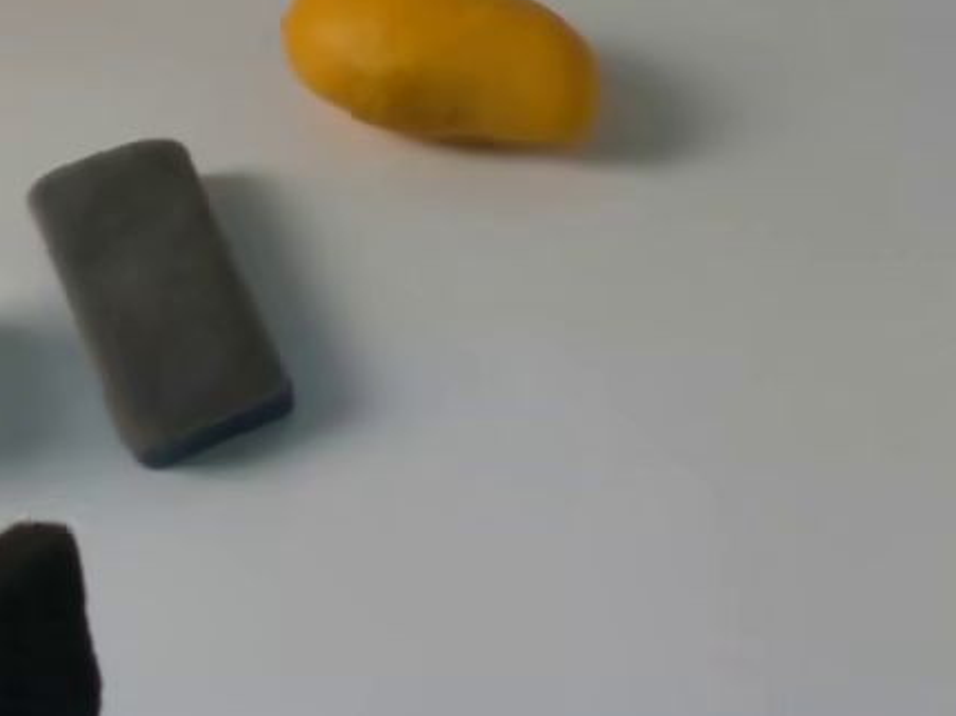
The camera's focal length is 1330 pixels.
[request] To approach the eraser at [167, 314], should a gripper at the image's centre head left or right in the picture?
[reply] left
[request] As seen from the camera, a string stretched from the eraser to the gripper would run in which direction, left or right?
[reply] right
